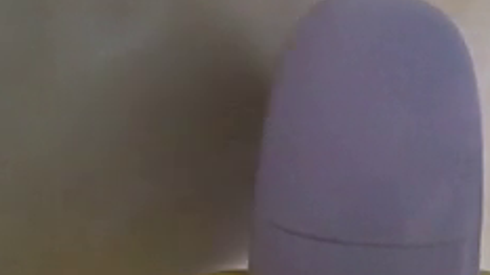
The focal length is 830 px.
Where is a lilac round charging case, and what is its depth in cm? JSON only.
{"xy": [364, 206], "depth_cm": 6.9}
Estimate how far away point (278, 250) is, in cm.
7.1
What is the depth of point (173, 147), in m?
0.097
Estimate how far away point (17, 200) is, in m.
0.082
